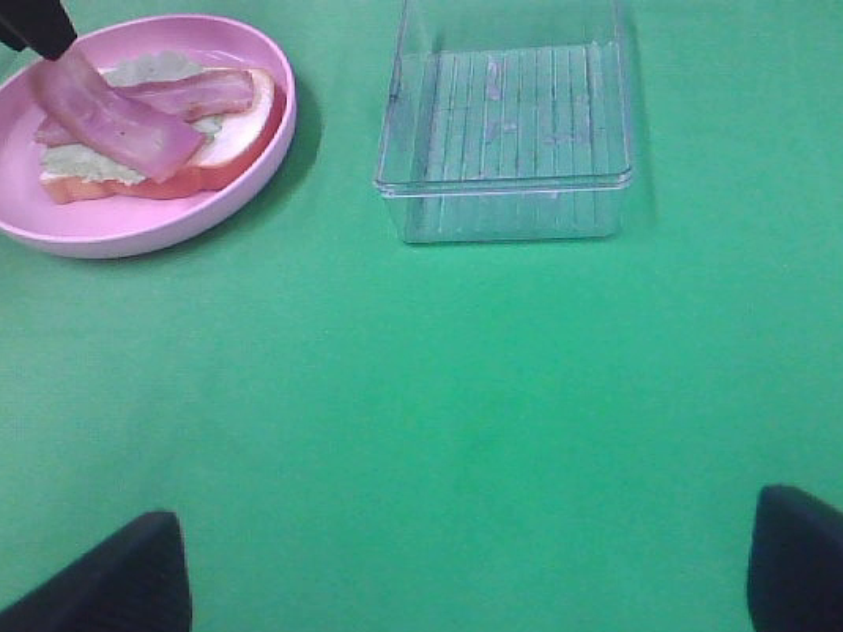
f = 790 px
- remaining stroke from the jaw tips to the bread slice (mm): 387
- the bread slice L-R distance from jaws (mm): left 116
